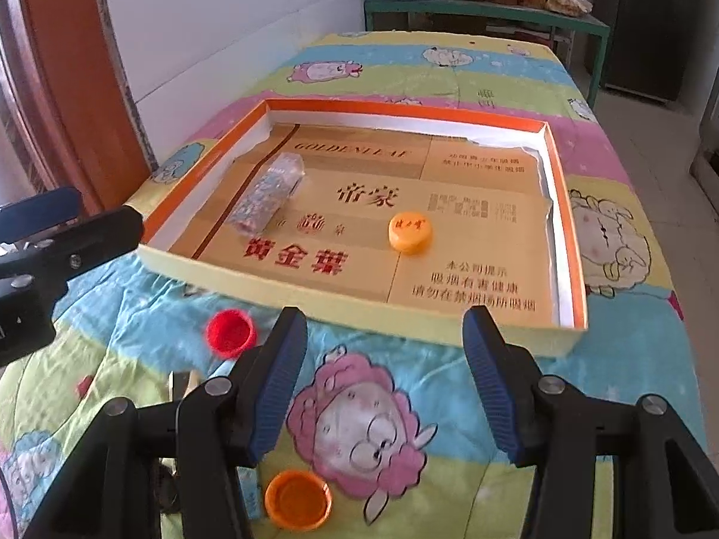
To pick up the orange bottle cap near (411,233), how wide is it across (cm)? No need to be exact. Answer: 3 cm
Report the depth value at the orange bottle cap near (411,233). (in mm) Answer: 244 mm
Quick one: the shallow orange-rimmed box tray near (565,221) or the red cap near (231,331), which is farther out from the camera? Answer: the shallow orange-rimmed box tray
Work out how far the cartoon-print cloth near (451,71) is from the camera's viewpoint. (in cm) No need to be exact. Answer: 52 cm
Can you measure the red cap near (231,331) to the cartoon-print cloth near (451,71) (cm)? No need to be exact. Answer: 47 cm
